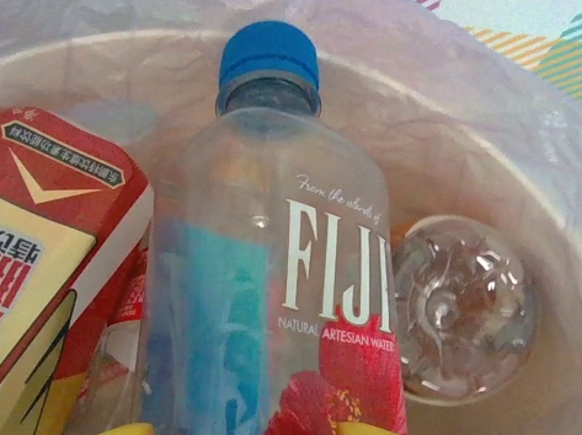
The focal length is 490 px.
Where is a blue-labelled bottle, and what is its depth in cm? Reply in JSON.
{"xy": [270, 248], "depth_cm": 9.3}
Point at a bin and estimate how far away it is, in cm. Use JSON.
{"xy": [470, 135], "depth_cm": 14.3}
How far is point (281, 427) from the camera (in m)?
0.084
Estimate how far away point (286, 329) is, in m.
0.090
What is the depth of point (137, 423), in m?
0.096
